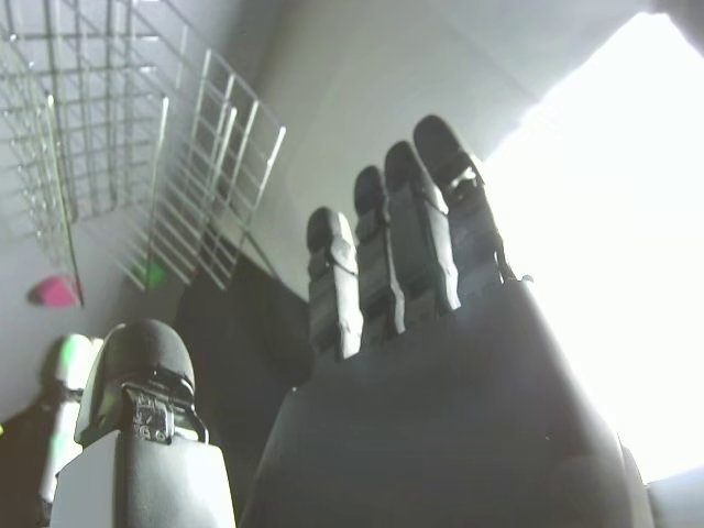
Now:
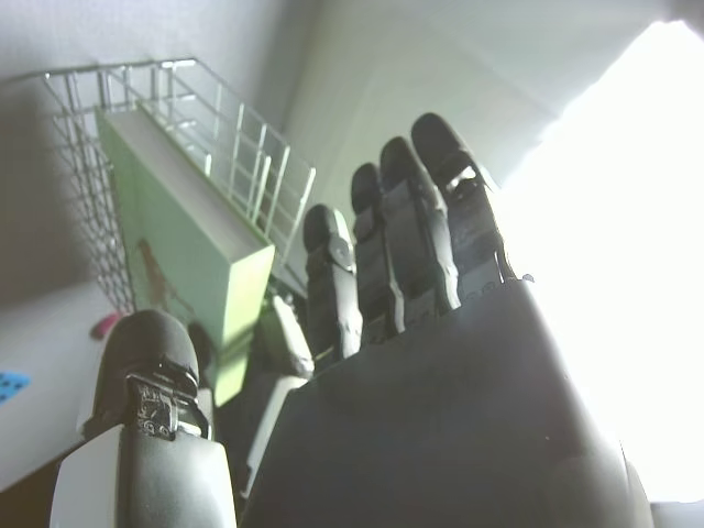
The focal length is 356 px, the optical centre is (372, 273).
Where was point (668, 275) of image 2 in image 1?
[625, 268]
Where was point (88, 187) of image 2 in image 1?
[28, 128]
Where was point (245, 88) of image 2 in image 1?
[215, 36]
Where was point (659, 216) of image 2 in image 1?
[624, 209]
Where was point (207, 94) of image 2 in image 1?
[171, 35]
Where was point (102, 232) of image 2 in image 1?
[43, 184]
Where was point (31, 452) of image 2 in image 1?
out of view
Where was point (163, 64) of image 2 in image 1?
out of view
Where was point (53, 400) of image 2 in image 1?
out of view
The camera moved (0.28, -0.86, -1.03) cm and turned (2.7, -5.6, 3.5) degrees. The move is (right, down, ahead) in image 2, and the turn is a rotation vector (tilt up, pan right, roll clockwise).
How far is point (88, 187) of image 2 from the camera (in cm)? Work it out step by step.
Same point in image 1: (28, 128)
Lens distortion: too large to triangulate
Depth by eye ≈ 30.6 cm
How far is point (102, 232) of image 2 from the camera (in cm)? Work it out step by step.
Same point in image 1: (43, 184)
Lens distortion: small
Without the rotation = (43, 184) rotated by (-2.7, 5.6, -3.5) degrees = (101, 225)
Shift in y = 225 - 232 = -7 px, too small to triangulate
Depth by eye ≈ 33.7 cm
